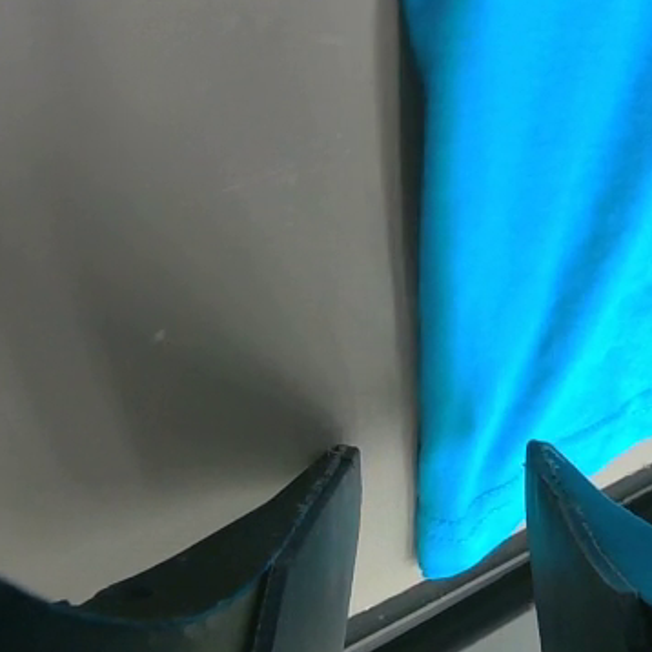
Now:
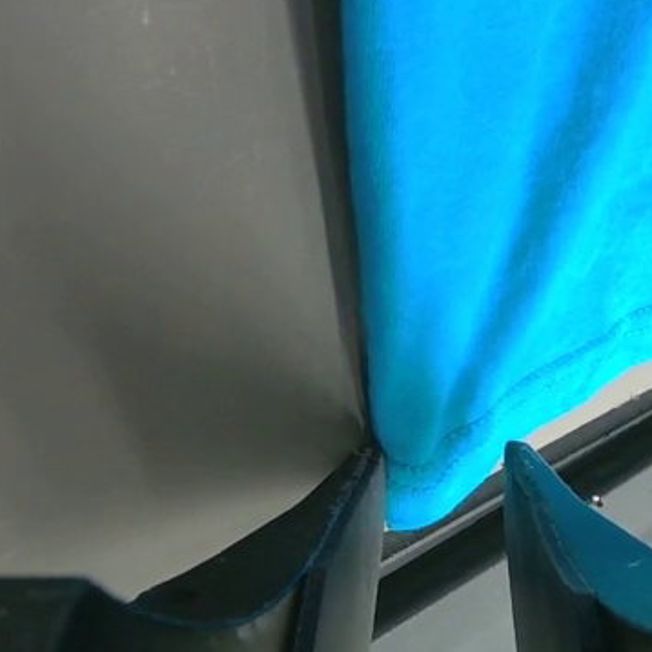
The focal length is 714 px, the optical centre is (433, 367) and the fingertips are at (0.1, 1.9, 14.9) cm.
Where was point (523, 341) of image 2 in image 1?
[546, 418]
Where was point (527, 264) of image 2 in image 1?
[552, 355]
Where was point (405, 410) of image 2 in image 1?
[447, 475]
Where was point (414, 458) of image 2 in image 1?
[451, 514]
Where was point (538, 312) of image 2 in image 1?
[559, 394]
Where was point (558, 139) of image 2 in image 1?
[580, 255]
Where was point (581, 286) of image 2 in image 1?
[596, 372]
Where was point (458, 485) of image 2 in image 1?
[486, 539]
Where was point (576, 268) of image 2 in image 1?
[592, 357]
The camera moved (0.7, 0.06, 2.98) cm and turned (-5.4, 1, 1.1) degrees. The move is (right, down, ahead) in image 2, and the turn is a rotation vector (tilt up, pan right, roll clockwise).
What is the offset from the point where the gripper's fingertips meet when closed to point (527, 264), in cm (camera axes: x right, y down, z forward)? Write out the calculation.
In image 1: (552, 355)
Lens distortion: small
Corrected for the turn = (552, 355) rotated by (5.4, -1, -1.1) degrees = (539, 285)
Shift in y = 285 - 264 = 21 px
Pixels from centre = 285 - 367 = -82 px
Depth = (focal length * move down - pixels from centre * move ahead) / shift = (714 * 0.06 - (-82) * 2.98) / 21 = (42.84 - (-244.36)) / 21 = 287.2 / 21 = 13.7 cm
Right of the camera = (x - centre x) * depth / focal length = (527 - 433) * 13.7 / 714 = 1.8 cm
Down from the camera = (y - centre y) * depth / focal length = (264 - 367) * 13.7 / 714 = -2.0 cm
From the fingertips = (right, down, depth) - fingertips = (1.8, -2.0, 13.7) - (0.1, 1.9, 14.9) = (1.7, -3.9, -1.2) cm
If I closed now, would that point be between the fingertips? no
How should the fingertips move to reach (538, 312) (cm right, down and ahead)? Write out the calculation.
In image 1: (559, 394)
Lens distortion: small
Corrected for the turn = (559, 394) rotated by (5.4, -1, -1.1) degrees = (546, 324)
Shift in y = 324 - 312 = 12 px
Pixels from centre = 324 - 367 = -43 px
Depth = (focal length * move down - pixels from centre * move ahead) / shift = (714 * 0.06 - (-43) * 2.98) / 12 = (42.84 - (-128.14)) / 12 = 170.98 / 12 = 14.2 cm
Right of the camera = (x - centre x) * depth / focal length = (538 - 433) * 14.2 / 714 = 2.1 cm
Down from the camera = (y - centre y) * depth / focal length = (312 - 367) * 14.2 / 714 = -1.1 cm
From the fingertips = (right, down, depth) - fingertips = (2.1, -1.1, 14.2) - (0.1, 1.9, 14.9) = (2.0, -3.0, -0.7) cm
If I closed now, would that point be between the fingertips? no
